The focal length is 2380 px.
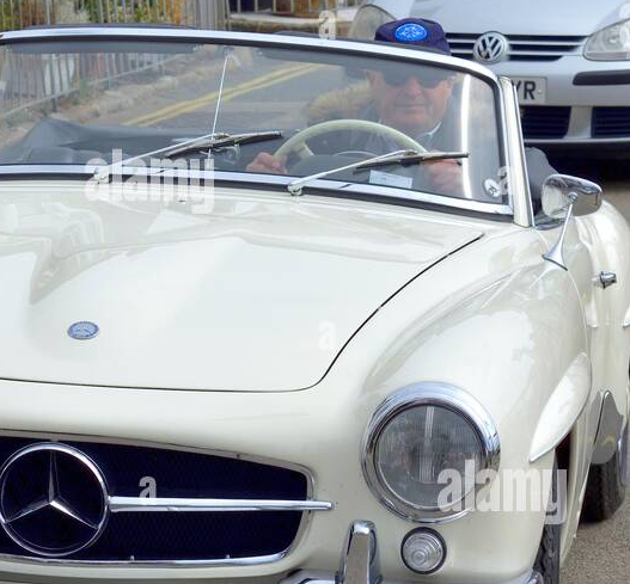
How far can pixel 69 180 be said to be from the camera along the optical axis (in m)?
5.94

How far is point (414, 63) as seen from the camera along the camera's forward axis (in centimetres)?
615

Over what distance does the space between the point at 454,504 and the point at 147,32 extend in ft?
6.75

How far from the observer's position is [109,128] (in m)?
6.14

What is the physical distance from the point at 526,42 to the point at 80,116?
5.95m

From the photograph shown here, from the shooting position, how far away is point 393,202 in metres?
5.88

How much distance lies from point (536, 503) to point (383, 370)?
40cm

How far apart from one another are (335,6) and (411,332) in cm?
1436

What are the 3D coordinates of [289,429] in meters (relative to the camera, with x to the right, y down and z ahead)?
(-0.05, 0.27, 4.63)

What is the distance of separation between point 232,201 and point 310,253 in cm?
50

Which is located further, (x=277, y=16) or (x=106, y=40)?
(x=277, y=16)

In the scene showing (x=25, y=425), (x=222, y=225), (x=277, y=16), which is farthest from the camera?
(x=277, y=16)

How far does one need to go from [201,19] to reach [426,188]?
1230cm

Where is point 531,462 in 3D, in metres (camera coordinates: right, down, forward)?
(0.43, 0.34, 4.77)

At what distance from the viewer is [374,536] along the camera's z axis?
4609 mm

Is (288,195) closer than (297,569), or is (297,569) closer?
(297,569)

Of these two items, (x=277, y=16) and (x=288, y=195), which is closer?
(x=288, y=195)

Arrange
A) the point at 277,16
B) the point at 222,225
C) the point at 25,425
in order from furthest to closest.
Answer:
the point at 277,16
the point at 222,225
the point at 25,425

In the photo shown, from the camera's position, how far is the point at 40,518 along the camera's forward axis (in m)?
4.67

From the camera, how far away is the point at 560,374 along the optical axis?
5120mm

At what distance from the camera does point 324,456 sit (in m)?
4.63

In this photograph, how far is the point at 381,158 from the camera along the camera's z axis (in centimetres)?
598

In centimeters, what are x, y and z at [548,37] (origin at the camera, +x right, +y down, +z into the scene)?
(115, -126, 1185)
